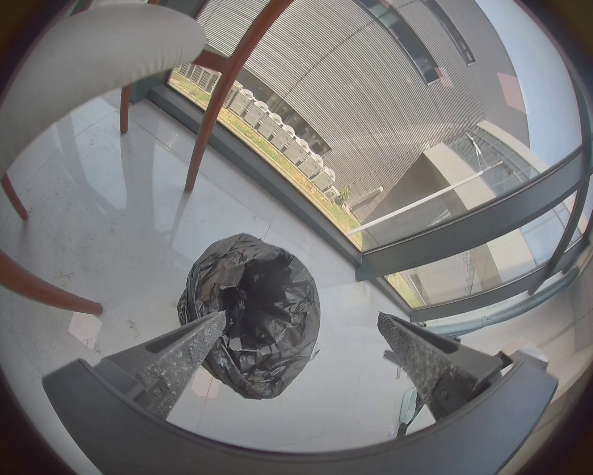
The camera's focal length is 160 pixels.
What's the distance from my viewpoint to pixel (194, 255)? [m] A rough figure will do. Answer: 0.40 metres.
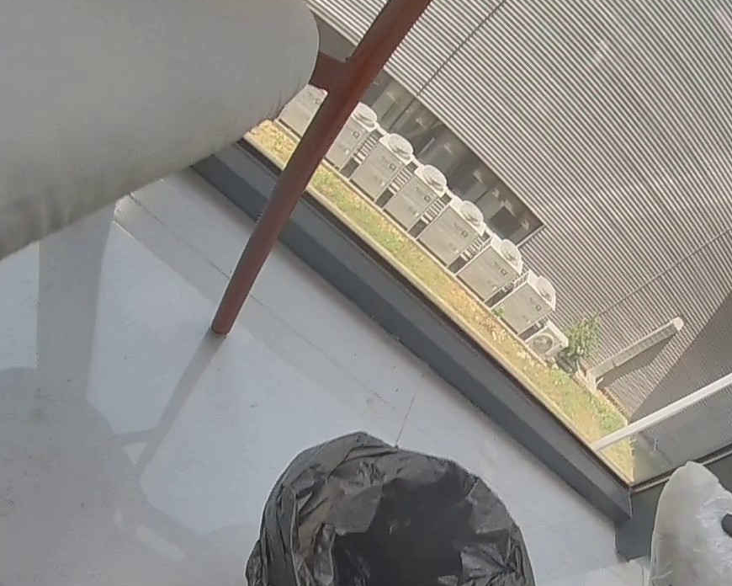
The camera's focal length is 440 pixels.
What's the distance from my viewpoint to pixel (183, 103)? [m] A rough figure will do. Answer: 0.14 metres.
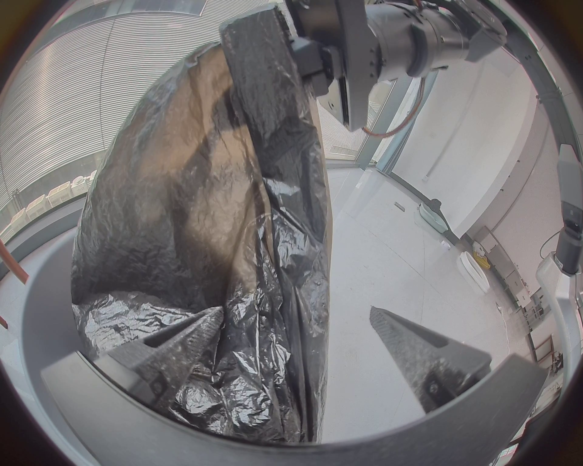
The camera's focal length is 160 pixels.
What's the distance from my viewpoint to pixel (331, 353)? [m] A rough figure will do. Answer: 0.29 metres.
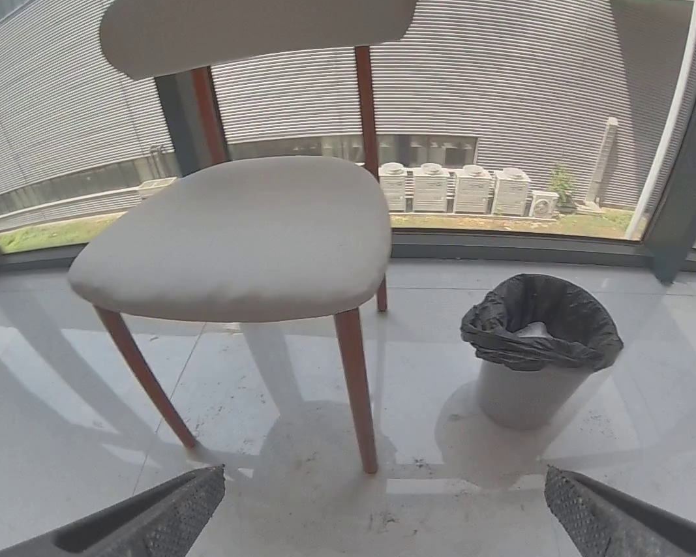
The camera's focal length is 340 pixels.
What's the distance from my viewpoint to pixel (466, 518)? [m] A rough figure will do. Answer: 0.46 metres.
